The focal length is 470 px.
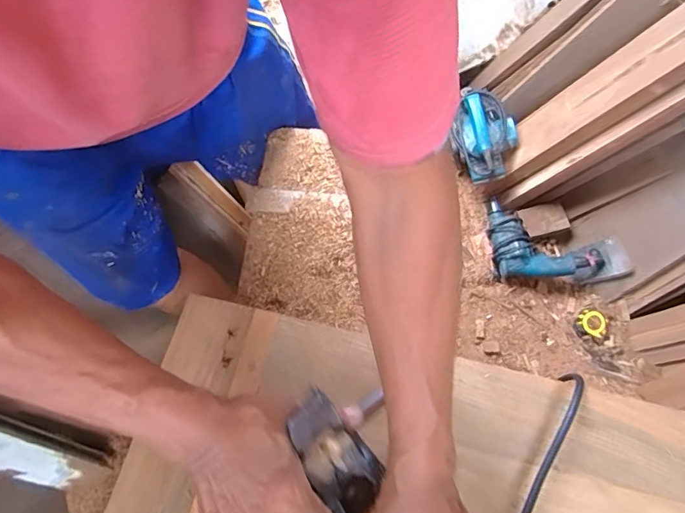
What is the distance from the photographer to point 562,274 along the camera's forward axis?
1122mm

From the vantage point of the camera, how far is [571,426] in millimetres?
462

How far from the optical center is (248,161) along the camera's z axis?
28.14 inches

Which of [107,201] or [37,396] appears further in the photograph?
[107,201]

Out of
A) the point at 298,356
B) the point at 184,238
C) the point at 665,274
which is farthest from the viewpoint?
the point at 665,274

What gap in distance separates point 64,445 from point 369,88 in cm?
82.6

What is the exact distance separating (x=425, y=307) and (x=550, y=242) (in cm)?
102.4

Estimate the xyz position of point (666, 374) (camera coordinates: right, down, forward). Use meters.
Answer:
(0.723, 0.264, 1.063)

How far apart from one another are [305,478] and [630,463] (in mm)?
318

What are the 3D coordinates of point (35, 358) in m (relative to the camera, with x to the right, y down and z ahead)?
(-0.199, 0.066, 0.301)

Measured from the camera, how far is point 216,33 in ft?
0.942

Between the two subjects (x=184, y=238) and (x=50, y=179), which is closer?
(x=50, y=179)

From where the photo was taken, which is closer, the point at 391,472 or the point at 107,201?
the point at 391,472

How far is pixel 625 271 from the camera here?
1.113 m

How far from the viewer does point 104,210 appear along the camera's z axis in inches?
23.15

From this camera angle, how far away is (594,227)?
3.844 ft

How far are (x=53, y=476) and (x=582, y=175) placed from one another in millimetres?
1280

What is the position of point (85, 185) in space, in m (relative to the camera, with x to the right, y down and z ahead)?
(-0.306, -0.084, 0.552)

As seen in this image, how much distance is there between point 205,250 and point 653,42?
95.0cm

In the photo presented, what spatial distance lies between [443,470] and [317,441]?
0.100 metres

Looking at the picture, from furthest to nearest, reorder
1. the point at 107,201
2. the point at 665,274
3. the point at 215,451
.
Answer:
the point at 665,274
the point at 107,201
the point at 215,451

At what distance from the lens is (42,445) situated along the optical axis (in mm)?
735

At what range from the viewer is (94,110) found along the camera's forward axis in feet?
0.950
